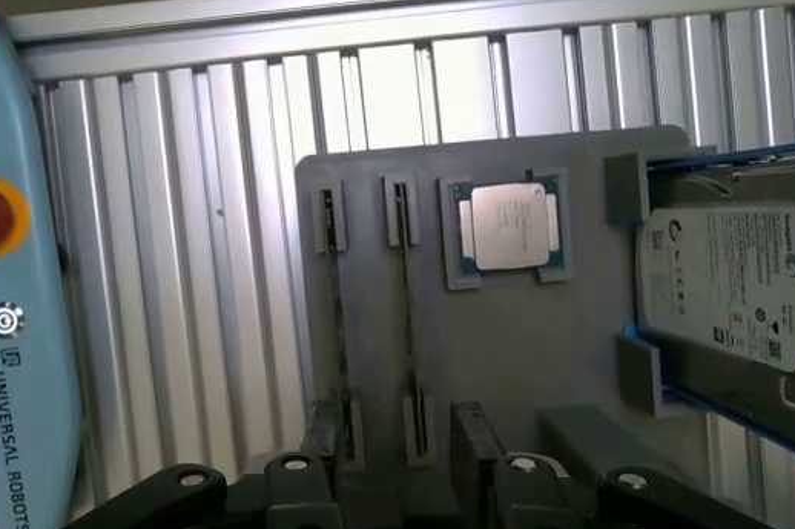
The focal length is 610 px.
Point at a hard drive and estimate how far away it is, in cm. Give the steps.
Position in the image: (740, 236)
Edges: (738, 155), (738, 419)
Apparent span = 419 - 155 = 264 px
Real span: about 10.5 cm
Depth = focal length * real span / apparent span = 610 * 10.5 / 264 = 24.3 cm
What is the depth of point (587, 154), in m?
0.316
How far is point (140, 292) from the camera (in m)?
0.328
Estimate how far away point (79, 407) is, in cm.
29.4
